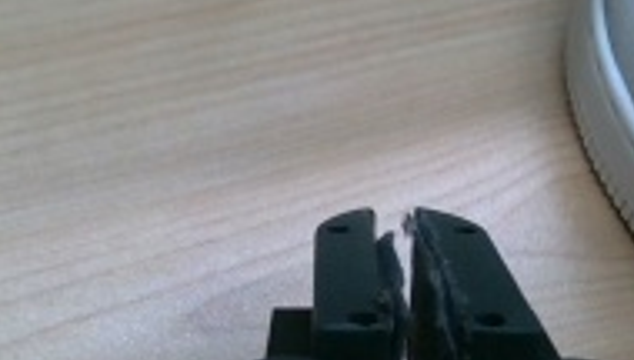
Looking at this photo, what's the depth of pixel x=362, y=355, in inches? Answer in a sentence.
The picture puts pixel x=362, y=355 at a depth of 3.0 inches.
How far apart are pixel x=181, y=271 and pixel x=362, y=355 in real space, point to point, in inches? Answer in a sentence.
The vector from pixel x=181, y=271 to pixel x=362, y=355 has a length of 2.8 inches.
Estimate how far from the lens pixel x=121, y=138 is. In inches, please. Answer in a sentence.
Pixel x=121, y=138 is at a depth of 6.1 inches.
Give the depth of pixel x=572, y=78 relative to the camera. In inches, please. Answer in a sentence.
In camera coordinates, pixel x=572, y=78 has a depth of 6.4 inches.
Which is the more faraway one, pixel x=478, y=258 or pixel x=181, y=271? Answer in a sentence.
Seen from the camera, of pixel x=478, y=258 and pixel x=181, y=271 the further one is pixel x=181, y=271.
